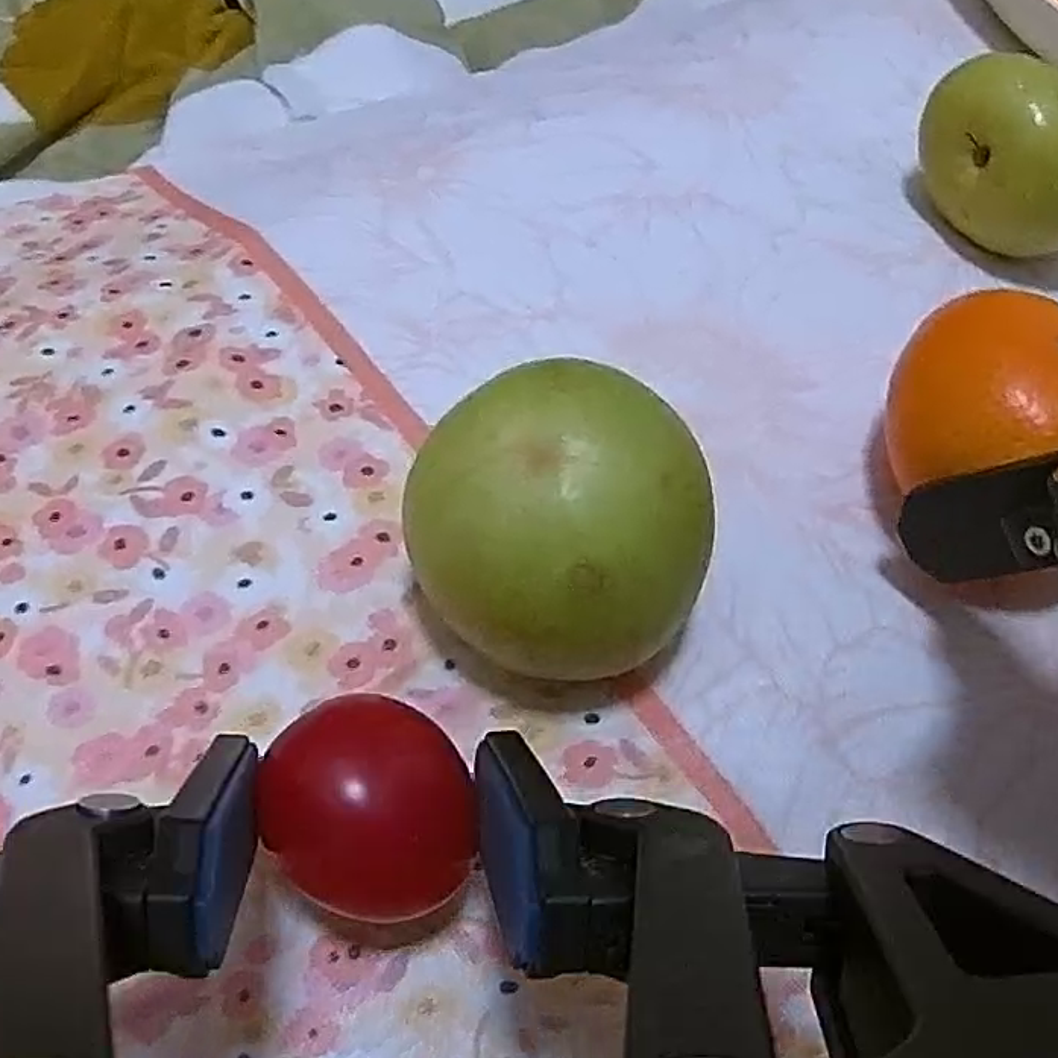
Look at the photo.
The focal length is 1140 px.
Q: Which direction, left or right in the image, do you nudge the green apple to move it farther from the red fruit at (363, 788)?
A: Right.
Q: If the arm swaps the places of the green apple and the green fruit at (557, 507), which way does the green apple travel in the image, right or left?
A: Left.
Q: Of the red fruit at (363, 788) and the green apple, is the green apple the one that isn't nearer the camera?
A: Yes.
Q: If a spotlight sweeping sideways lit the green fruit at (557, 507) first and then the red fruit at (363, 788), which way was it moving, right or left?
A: Left.
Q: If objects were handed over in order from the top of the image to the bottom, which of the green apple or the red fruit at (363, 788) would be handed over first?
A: The green apple.
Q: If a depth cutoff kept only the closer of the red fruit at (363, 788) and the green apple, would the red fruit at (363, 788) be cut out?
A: No.
